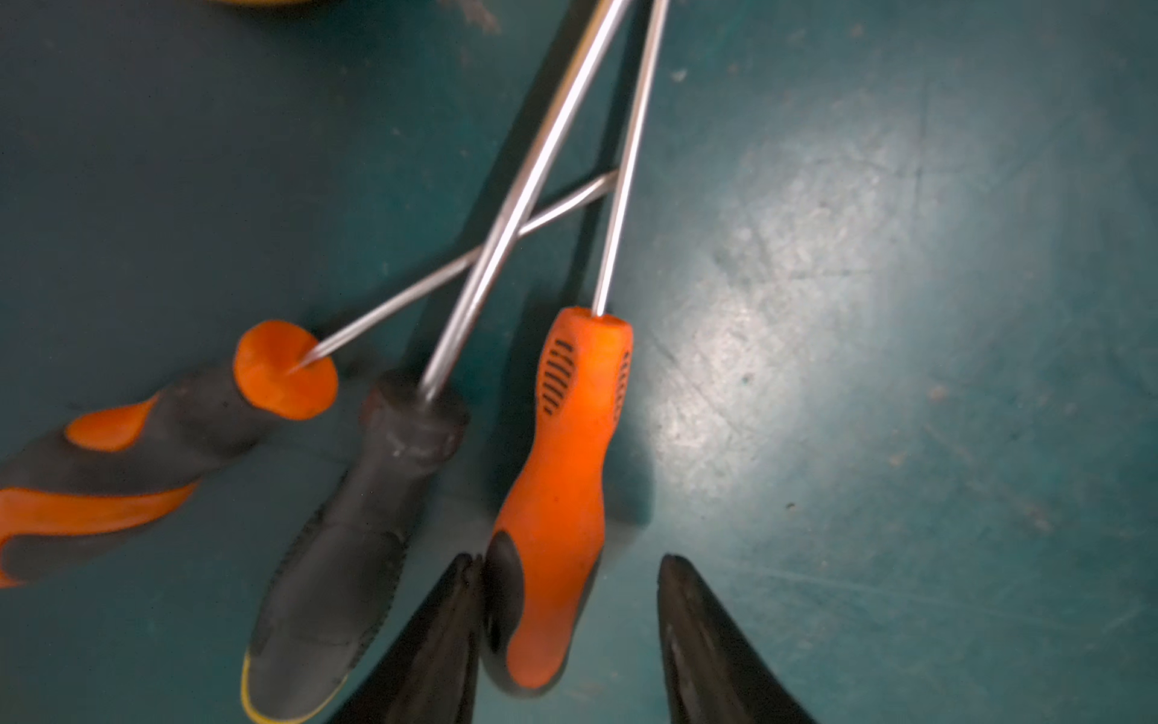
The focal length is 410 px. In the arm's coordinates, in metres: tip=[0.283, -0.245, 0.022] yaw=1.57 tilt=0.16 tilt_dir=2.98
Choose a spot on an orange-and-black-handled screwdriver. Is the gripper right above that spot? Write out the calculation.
Orange-and-black-handled screwdriver: pixel (102, 476)
Spot straight below the gripper: (575, 583)
Offset right in the picture ≈ -0.087 m
Offset up in the picture ≈ 0.034 m
Picture right, in the arm's axes = (cos(yaw), sin(yaw)) = (cos(1.57), sin(1.57)) = (0.001, 1.000)
Picture up, in the arm's axes = (-sin(yaw), cos(yaw)) = (-1.000, 0.001)
Move = offset right * picture right + offset up * picture up = -0.087 * (0.001, 1.000) + 0.034 * (-1.000, 0.001) = (-0.034, -0.087) m
Target = tip + move = (0.283, -0.245) + (-0.034, -0.087) = (0.249, -0.332) m
Length of the move = sqrt((-0.034)^2 + (-0.087)^2) = 0.093 m
Lined up (within 0.02 m)? 0.093 >= 0.02, so no
